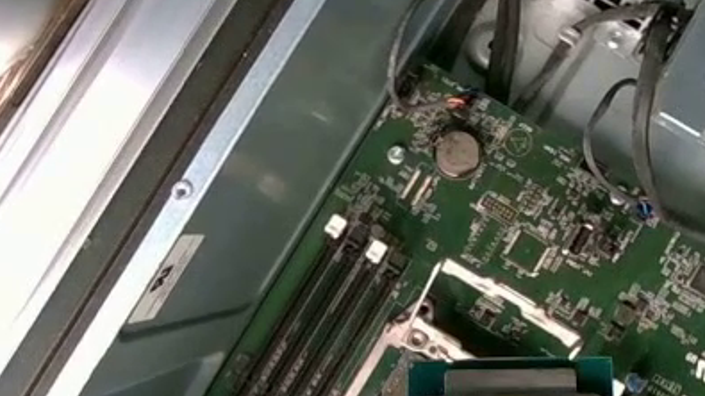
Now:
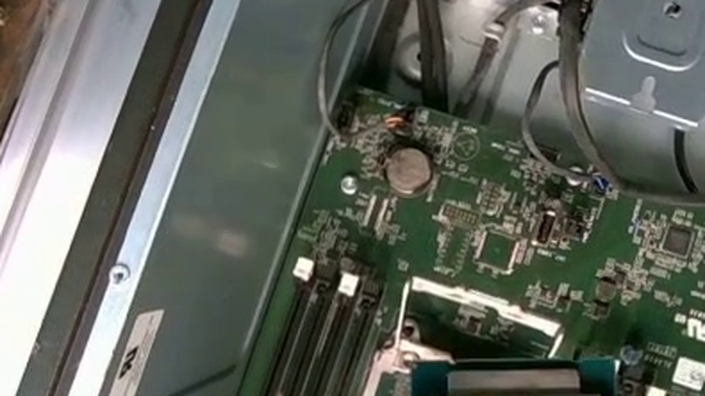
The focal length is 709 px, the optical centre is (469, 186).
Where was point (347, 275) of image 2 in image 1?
[376, 242]
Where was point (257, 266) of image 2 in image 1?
[290, 214]
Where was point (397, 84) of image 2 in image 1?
[463, 67]
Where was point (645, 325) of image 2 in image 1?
[655, 356]
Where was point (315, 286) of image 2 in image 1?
[342, 245]
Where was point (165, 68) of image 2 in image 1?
[270, 0]
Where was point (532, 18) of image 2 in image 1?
[610, 32]
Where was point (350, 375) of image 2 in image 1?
[357, 340]
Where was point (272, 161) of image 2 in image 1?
[324, 114]
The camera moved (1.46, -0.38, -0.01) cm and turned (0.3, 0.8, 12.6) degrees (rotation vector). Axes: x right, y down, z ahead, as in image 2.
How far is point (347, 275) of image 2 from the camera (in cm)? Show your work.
Same point in image 1: (376, 242)
Lens distortion: small
Corrected for the turn = (376, 242) rotated by (-0.3, -0.8, -12.6) degrees = (381, 266)
Parallax in x = 381 − 347 = 34 px
Pixels from centre = 381 − 469 = -88 px
Depth = (focal length × move right − pixels from centre × move ahead) / parallax = (709 × 1.46 − (-88) × (-0.01)) / 34 = (1035.14 − 0.88) / 34 = 1034.26 / 34 = 30.4 cm
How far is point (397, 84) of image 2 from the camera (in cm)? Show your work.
Same point in image 1: (463, 67)
Lens distortion: small
Corrected for the turn = (463, 67) rotated by (-0.3, -0.8, -12.6) degrees = (428, 76)
Parallax in x = 428 − 397 = 31 px
Pixels from centre = 428 − 469 = -41 px
Depth = (focal length × move right − pixels from centre × move ahead) / parallax = (709 × 1.46 − (-41) × (-0.01)) / 31 = (1035.14 − 0.41) / 31 = 1034.73 / 31 = 33.4 cm
